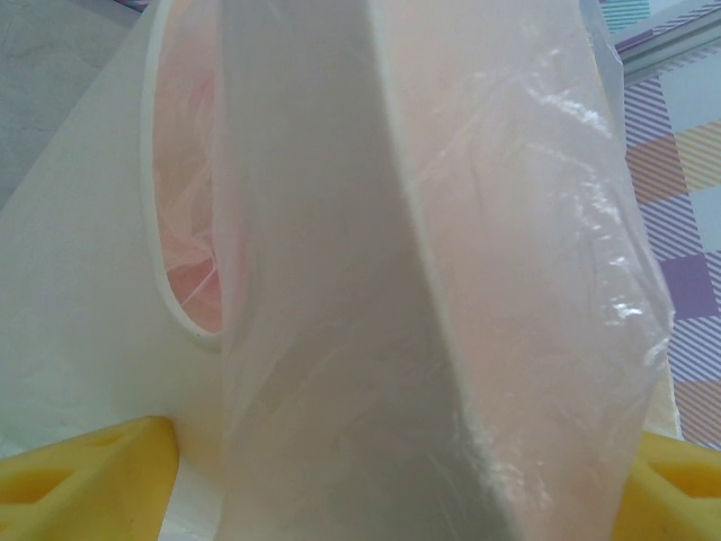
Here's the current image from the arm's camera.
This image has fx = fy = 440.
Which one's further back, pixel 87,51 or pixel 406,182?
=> That's pixel 87,51.
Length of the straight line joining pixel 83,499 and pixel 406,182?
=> Around 2.5 inches.
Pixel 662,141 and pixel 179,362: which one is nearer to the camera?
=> Pixel 179,362 is closest.
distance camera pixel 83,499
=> Pixel 83,499 sits about 2.5 inches away.
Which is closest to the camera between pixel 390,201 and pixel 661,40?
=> pixel 390,201
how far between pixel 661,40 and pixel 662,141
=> About 5.4 inches, straight-line.
